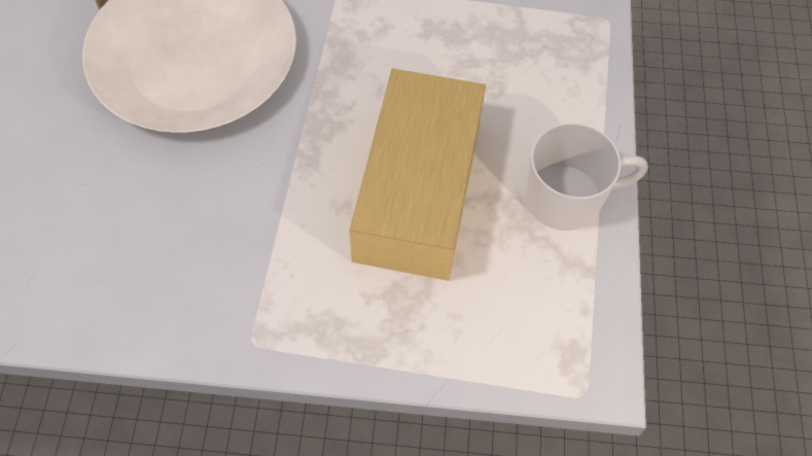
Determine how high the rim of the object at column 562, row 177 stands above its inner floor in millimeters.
About 69 mm.
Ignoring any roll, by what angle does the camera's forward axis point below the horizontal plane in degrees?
About 62 degrees.
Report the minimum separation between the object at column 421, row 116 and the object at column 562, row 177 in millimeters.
About 55 mm.
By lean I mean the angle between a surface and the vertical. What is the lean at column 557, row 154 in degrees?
About 4 degrees.
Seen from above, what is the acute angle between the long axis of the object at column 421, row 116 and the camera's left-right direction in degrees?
About 79 degrees.
